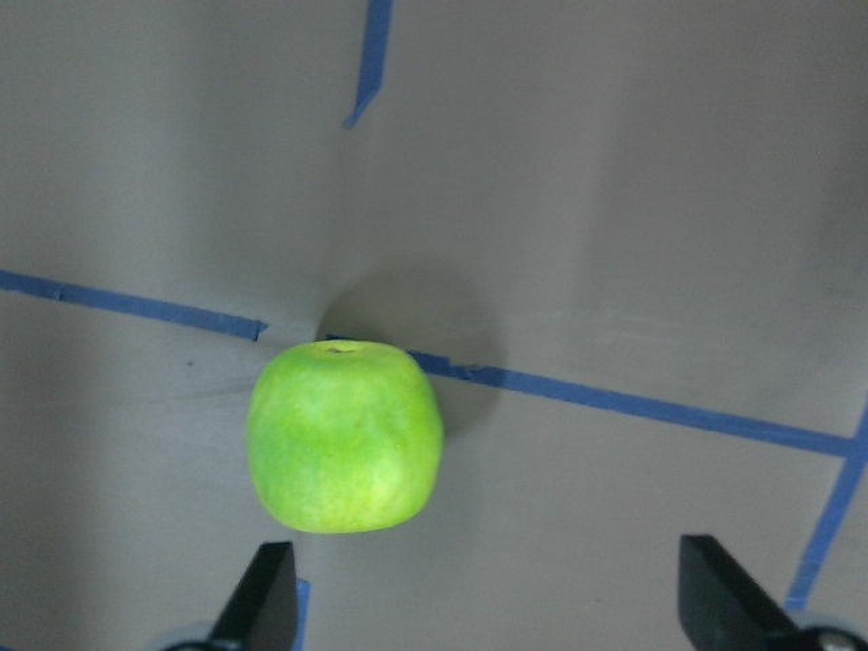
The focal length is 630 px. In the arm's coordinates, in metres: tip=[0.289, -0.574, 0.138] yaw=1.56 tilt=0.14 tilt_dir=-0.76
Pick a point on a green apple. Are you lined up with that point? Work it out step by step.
Green apple: at (345, 426)
Where the gripper would land: (490, 387)
Error right in the image ≈ -0.052 m
Error up in the image ≈ 0.005 m, after correcting for the viewing angle (in raw pixels, the point is below the landing spot)
Image right, in the arm's axes = (cos(yaw), sin(yaw)) = (cos(1.56), sin(1.56)) = (0.011, 1.000)
Image up, in the arm's axes = (-sin(yaw), cos(yaw)) = (-1.000, 0.011)
Move = error right × image right + error up × image up = -0.052 × (0.011, 1.000) + 0.005 × (-1.000, 0.011) = (-0.006, -0.052) m
Goal = tip + move = (0.289, -0.574) + (-0.006, -0.052) = (0.283, -0.626) m
Distance to move = √((-0.006)² + (-0.052)²) = 0.052 m
Lined up (within 0.02 m)? 0.052 ≥ 0.02, so no
